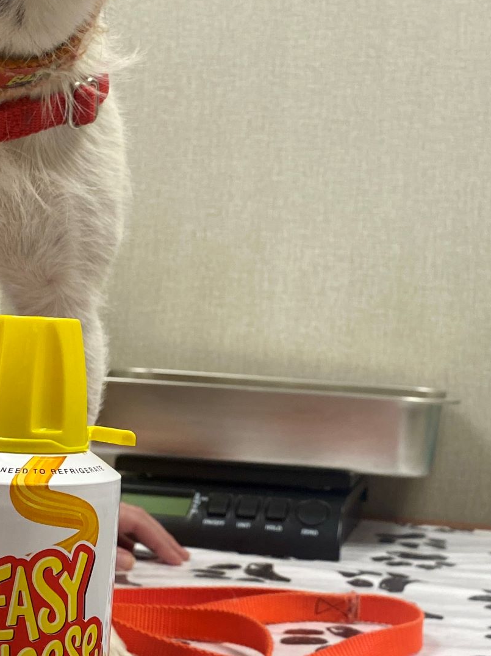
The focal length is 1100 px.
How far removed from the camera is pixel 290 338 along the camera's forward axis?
1.69m

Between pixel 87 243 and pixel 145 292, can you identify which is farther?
pixel 145 292

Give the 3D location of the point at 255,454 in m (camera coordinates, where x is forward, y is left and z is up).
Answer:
(1.41, -0.01, -0.16)

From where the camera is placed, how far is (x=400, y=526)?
5.16ft

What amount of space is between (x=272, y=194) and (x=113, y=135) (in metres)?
0.82

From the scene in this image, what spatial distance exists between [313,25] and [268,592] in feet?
3.11

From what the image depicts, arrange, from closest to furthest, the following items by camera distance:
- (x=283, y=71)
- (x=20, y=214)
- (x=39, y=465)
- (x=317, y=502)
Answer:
(x=39, y=465) < (x=20, y=214) < (x=317, y=502) < (x=283, y=71)

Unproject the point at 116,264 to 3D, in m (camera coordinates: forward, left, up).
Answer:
(1.78, 0.21, 0.10)

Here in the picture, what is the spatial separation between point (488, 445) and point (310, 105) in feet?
1.91

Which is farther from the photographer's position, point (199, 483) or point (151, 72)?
point (151, 72)

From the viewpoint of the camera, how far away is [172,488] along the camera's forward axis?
4.70 ft

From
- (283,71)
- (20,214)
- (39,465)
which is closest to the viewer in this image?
(39,465)

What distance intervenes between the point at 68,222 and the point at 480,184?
937 mm

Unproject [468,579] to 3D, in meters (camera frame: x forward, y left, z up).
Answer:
(1.21, -0.24, -0.28)

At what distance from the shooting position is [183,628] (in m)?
0.93

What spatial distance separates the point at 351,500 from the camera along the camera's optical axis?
1.42 meters

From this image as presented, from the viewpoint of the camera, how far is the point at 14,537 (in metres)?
0.37

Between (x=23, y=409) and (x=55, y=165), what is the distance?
46 cm

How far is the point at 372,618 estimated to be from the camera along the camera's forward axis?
104 centimetres

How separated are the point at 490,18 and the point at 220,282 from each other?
57cm

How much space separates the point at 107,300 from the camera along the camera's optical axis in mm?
1671

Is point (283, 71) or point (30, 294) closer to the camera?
point (30, 294)

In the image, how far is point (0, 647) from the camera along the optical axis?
38cm
